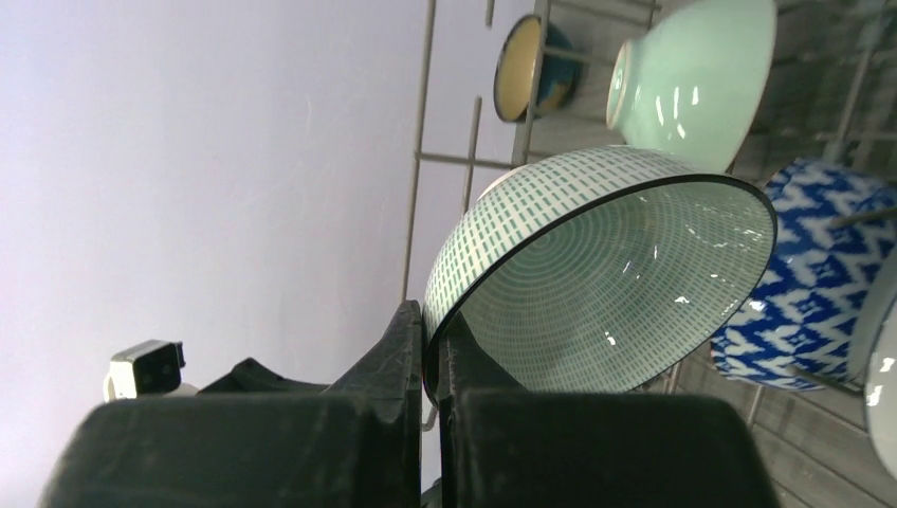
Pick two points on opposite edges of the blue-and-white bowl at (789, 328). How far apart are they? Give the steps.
Real size ≈ 10.1 cm
Edge pixels: (776, 388), (839, 166)
Apparent size = √((839 - 776)² + (388 - 166)²) = 231 px
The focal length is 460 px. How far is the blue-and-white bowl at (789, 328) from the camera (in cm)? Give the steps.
Depth = focal length · real size / apparent size = 460 · 10.1 / 231 = 20.1 cm
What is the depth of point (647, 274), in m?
0.175
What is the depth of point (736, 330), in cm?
19.7
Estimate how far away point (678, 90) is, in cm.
25.0
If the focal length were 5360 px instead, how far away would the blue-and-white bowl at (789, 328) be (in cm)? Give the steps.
Depth = focal length · real size / apparent size = 5360 · 10.1 / 231 = 234.4 cm
